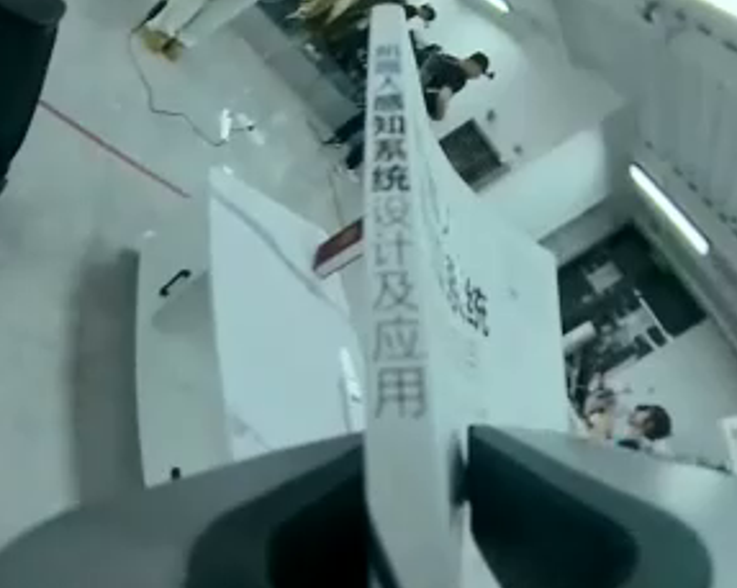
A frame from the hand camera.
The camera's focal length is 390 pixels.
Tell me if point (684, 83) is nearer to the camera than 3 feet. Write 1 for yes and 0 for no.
0

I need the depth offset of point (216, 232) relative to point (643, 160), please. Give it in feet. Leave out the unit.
-8.6

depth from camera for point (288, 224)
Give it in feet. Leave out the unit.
3.9

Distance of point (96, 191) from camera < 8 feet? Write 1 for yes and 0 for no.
1

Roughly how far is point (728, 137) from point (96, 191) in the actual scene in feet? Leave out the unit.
12.6

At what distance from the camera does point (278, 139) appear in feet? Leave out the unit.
8.3

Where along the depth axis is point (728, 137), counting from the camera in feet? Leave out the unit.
6.8

